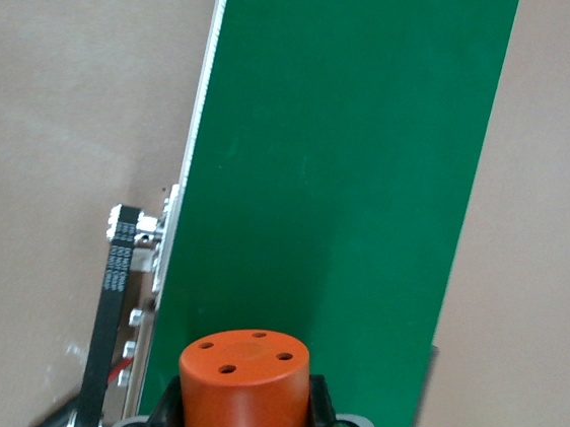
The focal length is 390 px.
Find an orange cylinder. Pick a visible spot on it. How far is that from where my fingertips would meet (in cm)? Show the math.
Where the fingertips would meet: pixel (249, 396), depth ≈ 16.4 cm
Orange cylinder: pixel (244, 377), depth ≈ 11.8 cm
Forward = object depth - fingertip depth = 11.8 - 16.4 = -4.6 cm
Right of the fingertips ≈ 0.2 cm
Down from the fingertips ≈ -2.3 cm
Distance = √(forward² + right² + down²) = √((-4.6)² + 0.2² + (-2.3)²) = 5.1 cm
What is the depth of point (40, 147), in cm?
20.7
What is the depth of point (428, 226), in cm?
20.3
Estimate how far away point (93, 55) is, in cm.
20.9
